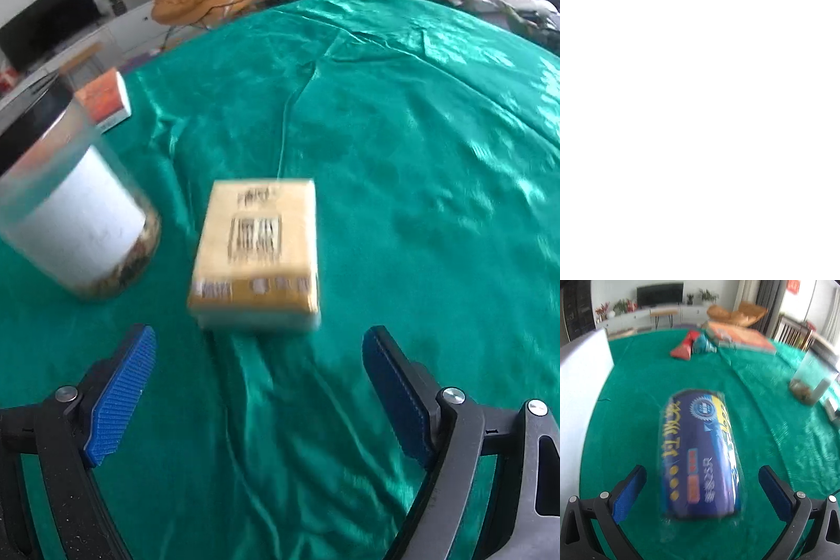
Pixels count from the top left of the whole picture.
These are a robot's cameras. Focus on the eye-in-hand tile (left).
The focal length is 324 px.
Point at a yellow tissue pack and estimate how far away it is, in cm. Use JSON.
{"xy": [256, 255], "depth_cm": 13.7}
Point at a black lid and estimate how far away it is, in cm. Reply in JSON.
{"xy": [20, 133], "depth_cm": 10.6}
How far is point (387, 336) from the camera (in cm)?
9.9
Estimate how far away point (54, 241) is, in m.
0.140
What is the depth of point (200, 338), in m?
0.152
